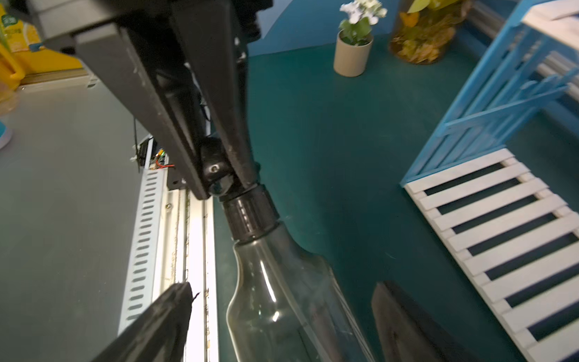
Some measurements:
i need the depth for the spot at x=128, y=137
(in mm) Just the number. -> 492
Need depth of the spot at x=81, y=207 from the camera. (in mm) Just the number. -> 406
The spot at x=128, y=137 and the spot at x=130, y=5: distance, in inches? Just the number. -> 20.1
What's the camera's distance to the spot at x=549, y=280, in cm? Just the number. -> 35.4
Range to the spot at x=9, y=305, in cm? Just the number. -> 32.8
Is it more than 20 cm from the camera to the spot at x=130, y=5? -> No.
